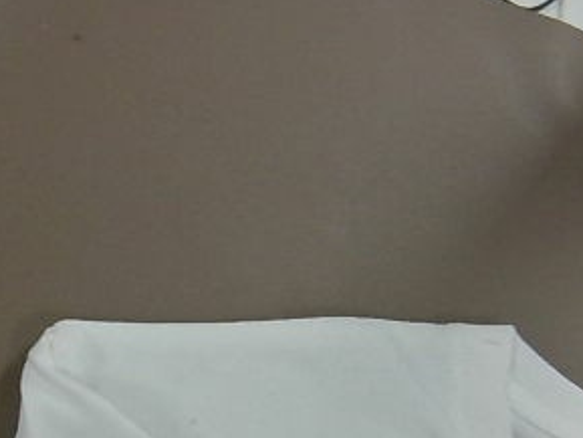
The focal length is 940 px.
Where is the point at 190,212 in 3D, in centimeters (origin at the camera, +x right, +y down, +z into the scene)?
(-3.7, -0.2, 34.5)

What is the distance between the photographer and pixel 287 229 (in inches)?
14.18

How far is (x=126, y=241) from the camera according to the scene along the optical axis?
0.328 m

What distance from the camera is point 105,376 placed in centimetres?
30.0

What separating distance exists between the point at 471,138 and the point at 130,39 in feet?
0.505

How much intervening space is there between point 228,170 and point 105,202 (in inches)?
2.09

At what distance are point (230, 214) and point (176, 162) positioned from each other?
2.8 cm

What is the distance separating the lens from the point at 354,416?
0.335 m

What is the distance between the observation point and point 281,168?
1.220 feet

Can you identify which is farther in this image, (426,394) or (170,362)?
(426,394)

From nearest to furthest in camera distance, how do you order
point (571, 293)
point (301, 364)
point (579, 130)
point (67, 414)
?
point (67, 414) → point (301, 364) → point (571, 293) → point (579, 130)

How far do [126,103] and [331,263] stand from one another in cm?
9.9

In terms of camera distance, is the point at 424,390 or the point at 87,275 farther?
the point at 424,390

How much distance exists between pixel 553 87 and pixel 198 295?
0.218 m

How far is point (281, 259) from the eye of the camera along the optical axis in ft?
1.157

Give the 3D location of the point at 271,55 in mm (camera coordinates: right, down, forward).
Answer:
(-9, -67, 396)

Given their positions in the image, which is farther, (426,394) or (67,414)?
(426,394)

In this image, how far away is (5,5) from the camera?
35.0 centimetres

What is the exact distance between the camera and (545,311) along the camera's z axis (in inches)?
15.63

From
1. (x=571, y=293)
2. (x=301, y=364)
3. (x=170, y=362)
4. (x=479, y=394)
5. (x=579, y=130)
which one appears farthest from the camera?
(x=579, y=130)

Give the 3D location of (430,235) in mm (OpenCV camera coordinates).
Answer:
(55, 7, 389)

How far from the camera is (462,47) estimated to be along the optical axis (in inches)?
17.58

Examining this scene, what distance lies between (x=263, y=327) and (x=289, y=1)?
0.154 metres
